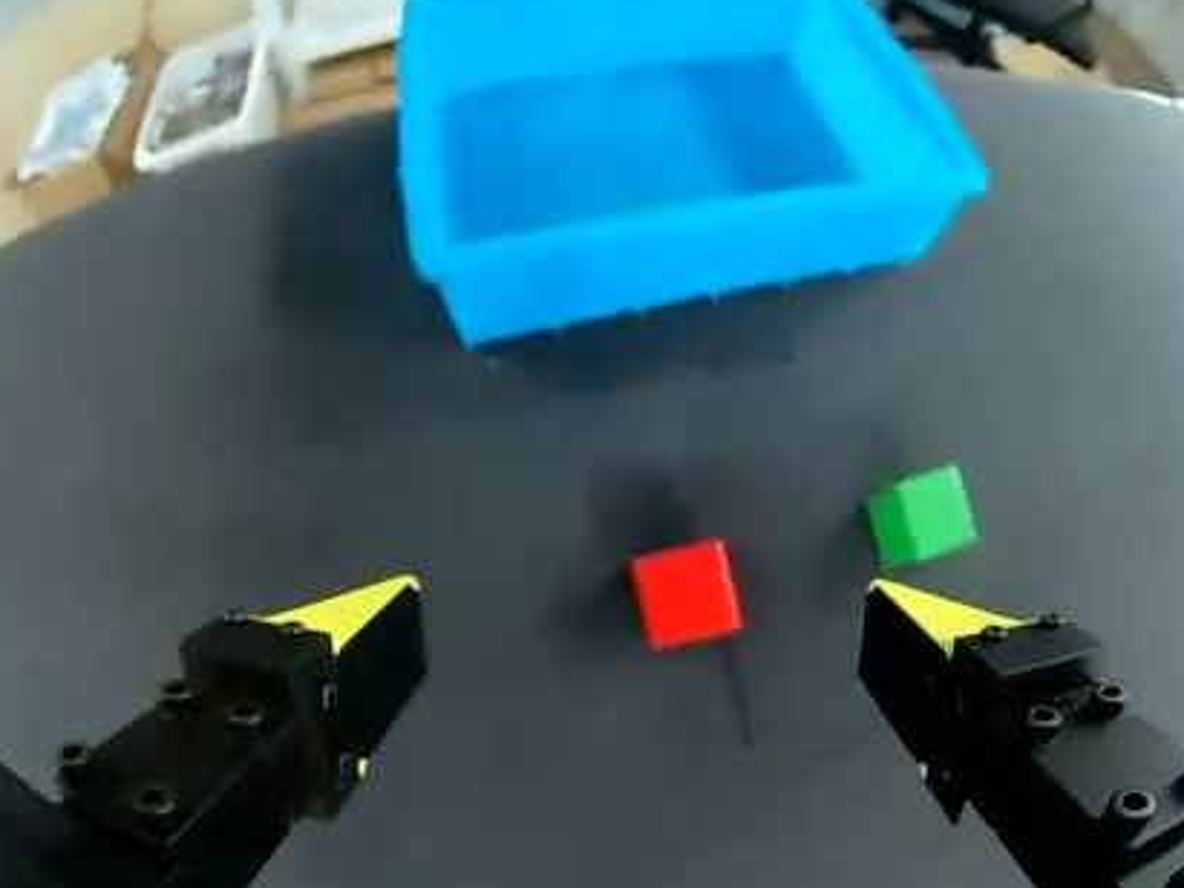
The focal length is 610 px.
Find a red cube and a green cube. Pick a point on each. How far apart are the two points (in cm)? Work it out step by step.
Red cube: pixel (689, 589), depth ≈ 18.8 cm
Green cube: pixel (920, 514), depth ≈ 20.5 cm
Difference in the image plane ≈ 9.0 cm
Depth difference = 20.5 − 18.8 = 1.7 cm
Distance = √(difference in the image plane² + depth difference²) = √(9.0² + 1.7²) = 9.2 cm
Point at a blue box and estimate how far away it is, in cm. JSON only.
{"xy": [675, 252], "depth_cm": 21.7}
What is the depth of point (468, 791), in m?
0.175
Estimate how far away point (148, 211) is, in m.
0.256
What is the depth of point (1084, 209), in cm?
32.6
